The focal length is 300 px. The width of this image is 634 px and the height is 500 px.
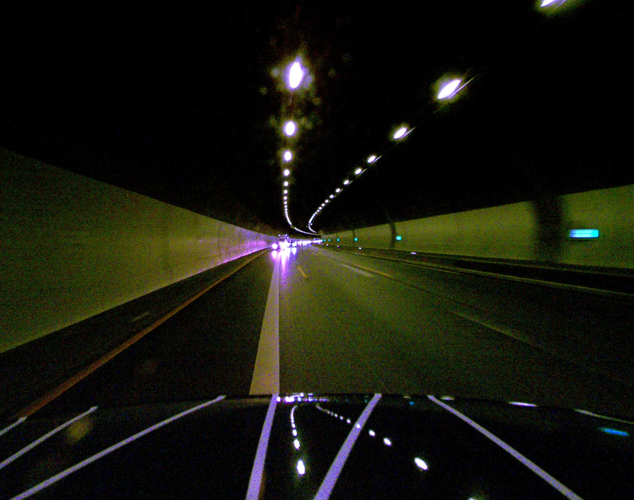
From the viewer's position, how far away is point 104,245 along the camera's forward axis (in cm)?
675

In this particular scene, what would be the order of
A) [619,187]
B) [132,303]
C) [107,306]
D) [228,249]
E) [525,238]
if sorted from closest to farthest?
1. [107,306]
2. [132,303]
3. [619,187]
4. [525,238]
5. [228,249]

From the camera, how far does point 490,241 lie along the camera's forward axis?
64.3 ft

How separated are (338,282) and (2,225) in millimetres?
9853

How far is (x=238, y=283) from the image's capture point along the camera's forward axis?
1174cm

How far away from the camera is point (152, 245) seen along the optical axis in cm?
952

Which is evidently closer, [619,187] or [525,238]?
[619,187]

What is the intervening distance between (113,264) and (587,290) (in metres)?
11.5

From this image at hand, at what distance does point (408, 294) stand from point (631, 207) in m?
9.20

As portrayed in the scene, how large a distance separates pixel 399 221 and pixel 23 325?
3149cm

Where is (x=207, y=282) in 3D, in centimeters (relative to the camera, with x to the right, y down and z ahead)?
(-438, 131, 1154)

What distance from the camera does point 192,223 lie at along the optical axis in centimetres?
1368

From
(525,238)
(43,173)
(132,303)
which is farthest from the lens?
(525,238)

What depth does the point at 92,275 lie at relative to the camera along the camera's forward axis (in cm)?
624

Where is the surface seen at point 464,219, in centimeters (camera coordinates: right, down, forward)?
(971, -205, 2194)

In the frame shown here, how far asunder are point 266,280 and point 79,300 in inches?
283

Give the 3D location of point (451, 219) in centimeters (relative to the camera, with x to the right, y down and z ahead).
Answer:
(949, -222, 2333)

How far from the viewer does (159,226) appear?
998 centimetres

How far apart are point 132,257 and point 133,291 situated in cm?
96

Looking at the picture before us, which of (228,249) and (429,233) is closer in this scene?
(228,249)

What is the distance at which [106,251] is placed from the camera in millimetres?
6820

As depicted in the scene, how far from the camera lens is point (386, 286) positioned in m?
11.1

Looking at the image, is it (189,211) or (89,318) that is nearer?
(89,318)
